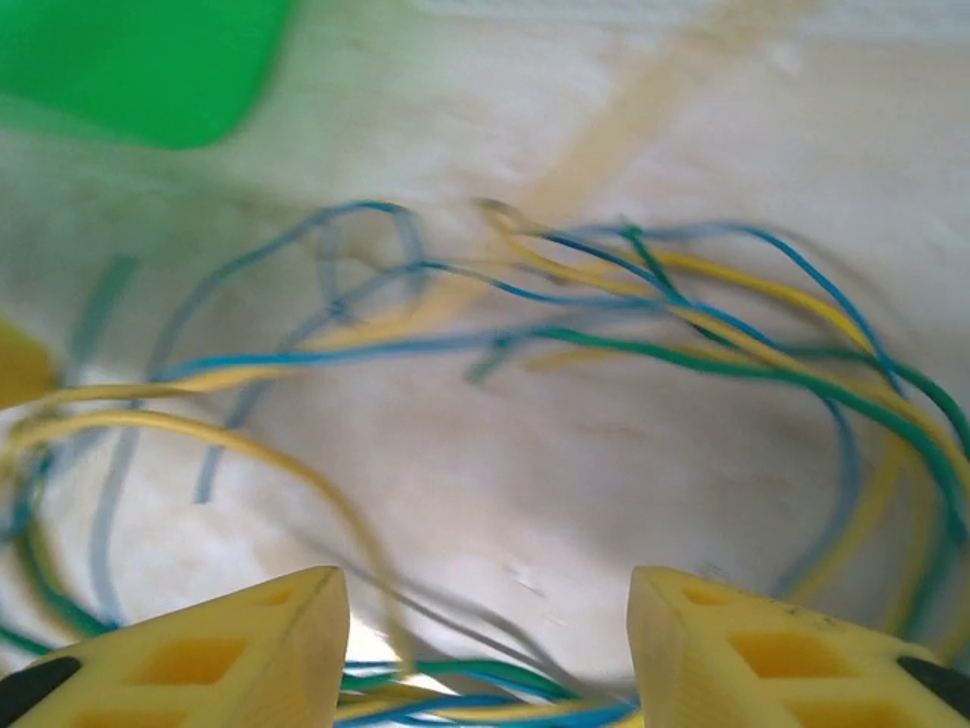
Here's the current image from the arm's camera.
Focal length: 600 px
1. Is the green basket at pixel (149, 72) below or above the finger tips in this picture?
above
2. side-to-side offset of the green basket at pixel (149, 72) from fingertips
108 millimeters left
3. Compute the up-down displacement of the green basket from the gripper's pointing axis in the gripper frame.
76 millimeters up
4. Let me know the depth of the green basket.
about 189 millimeters
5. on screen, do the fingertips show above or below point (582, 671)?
above
